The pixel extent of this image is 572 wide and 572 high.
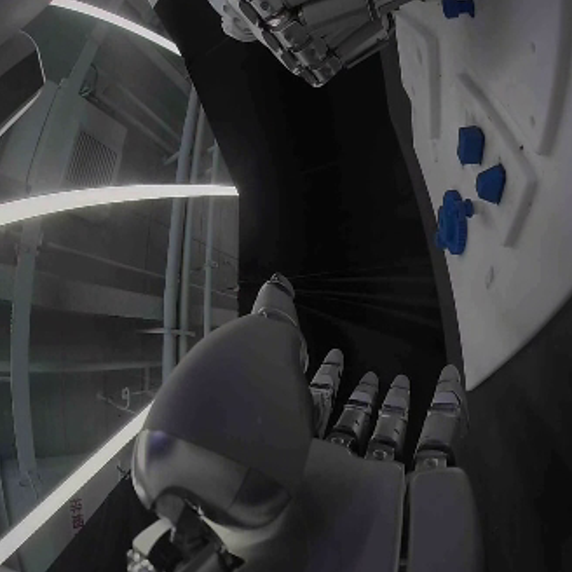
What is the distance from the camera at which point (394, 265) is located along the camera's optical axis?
44.79 inches

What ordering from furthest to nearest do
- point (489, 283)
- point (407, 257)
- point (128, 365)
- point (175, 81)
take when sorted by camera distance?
1. point (175, 81)
2. point (128, 365)
3. point (407, 257)
4. point (489, 283)

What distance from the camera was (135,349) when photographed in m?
2.041

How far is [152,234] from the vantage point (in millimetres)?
2326

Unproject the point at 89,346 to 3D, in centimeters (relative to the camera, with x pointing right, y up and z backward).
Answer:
(-180.2, -42.7, -167.0)

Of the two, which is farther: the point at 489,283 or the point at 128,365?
the point at 128,365

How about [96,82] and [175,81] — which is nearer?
[96,82]

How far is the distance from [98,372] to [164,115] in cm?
253.7

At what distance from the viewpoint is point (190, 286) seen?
91.59 inches

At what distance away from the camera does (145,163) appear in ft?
7.522

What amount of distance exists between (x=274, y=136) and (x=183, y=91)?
7.293 ft

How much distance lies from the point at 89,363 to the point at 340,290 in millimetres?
2198

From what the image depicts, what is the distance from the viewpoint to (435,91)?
20.2 cm

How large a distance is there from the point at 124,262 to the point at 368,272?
224.8 cm

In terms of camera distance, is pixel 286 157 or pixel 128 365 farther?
pixel 128 365

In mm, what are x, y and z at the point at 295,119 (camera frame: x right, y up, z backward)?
(65, 838, -1342)

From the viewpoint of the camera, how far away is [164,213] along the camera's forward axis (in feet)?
8.048

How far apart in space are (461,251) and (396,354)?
2.790 feet

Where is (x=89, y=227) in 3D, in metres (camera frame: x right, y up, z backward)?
(-1.863, 0.470, -1.746)

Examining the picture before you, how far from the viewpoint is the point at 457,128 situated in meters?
0.177

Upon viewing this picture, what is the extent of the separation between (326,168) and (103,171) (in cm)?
219.9

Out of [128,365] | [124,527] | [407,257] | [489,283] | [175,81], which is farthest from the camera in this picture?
[175,81]

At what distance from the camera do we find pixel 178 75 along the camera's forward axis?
2497 millimetres
